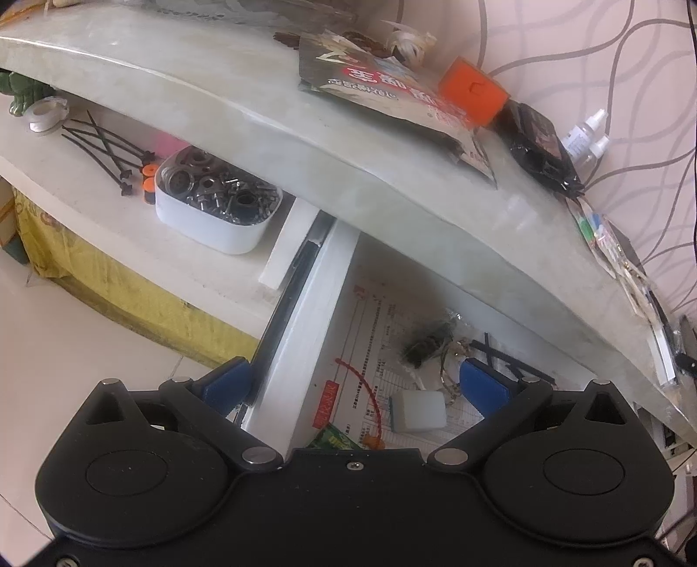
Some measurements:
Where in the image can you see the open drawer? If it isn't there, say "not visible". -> column 305, row 305
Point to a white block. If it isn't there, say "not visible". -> column 418, row 411
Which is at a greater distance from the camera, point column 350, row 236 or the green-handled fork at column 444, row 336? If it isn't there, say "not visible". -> not visible
